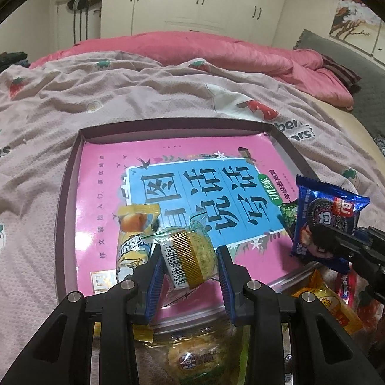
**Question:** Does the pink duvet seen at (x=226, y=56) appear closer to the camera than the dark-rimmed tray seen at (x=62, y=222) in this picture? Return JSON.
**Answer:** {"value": false}

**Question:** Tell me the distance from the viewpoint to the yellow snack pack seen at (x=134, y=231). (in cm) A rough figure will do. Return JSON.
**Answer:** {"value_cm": 13}

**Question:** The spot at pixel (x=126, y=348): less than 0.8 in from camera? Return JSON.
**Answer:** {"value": false}

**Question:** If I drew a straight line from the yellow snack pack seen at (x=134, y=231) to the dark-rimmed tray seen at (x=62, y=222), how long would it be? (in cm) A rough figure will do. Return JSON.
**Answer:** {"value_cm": 7}

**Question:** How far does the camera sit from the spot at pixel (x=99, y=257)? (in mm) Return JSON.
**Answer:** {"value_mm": 136}

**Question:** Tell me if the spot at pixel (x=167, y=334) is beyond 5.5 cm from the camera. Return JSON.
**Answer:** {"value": true}

